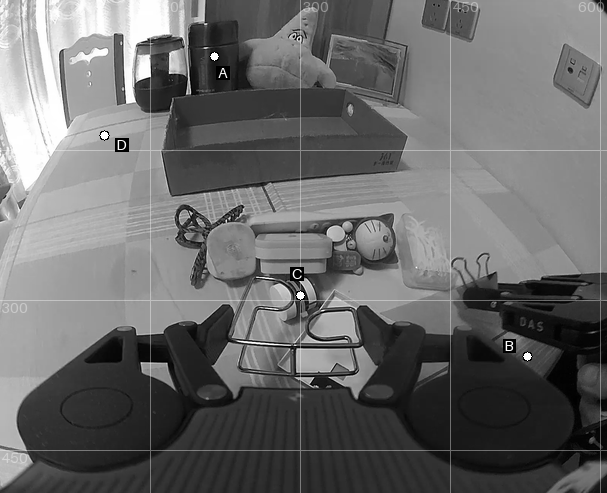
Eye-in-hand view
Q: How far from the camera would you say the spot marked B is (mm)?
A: Around 220 millimeters.
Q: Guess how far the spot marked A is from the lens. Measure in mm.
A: Roughly 470 millimeters from the viewpoint.
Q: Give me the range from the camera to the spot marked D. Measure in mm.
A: It's 426 millimeters away.
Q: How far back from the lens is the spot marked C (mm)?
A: Roughly 226 millimeters.
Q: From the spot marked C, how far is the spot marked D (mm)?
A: Roughly 504 millimeters in a straight line.
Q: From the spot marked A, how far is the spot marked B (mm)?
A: 709 millimeters or so.
